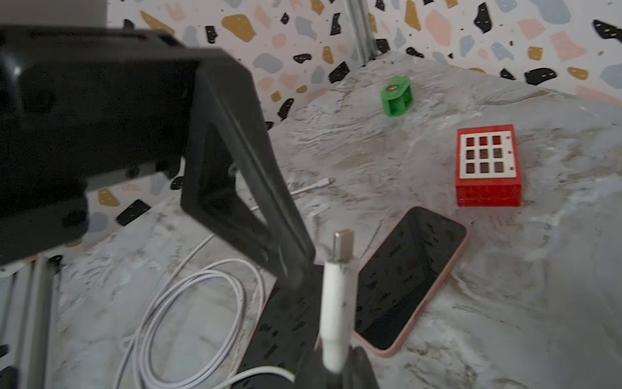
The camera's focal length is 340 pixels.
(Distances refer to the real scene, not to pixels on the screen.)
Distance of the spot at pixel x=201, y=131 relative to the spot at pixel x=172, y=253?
40.9 cm.
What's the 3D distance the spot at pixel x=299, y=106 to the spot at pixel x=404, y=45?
25.2 cm.
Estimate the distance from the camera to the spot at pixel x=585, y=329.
25.4 cm.
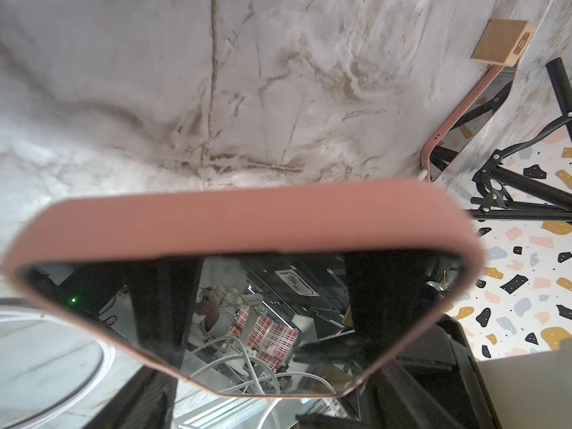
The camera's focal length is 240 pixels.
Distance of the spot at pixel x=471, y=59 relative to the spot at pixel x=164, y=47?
29.1 cm.
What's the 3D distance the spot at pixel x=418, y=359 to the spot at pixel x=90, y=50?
19.0 cm.
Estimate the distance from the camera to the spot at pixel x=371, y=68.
17.9 cm.
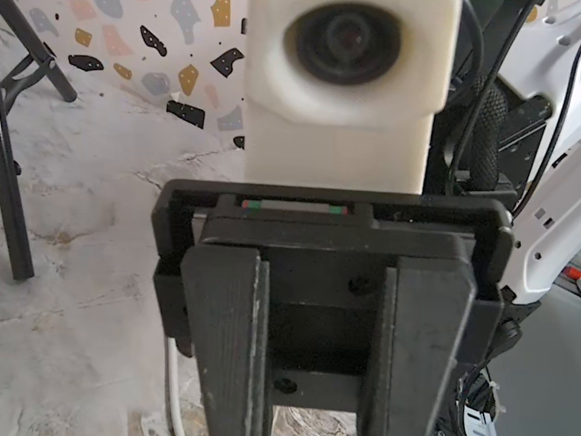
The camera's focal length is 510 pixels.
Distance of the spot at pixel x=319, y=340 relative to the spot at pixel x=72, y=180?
43.4 cm.
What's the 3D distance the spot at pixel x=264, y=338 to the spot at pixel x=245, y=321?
0.6 cm.
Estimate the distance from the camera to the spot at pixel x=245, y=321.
12.0 cm.
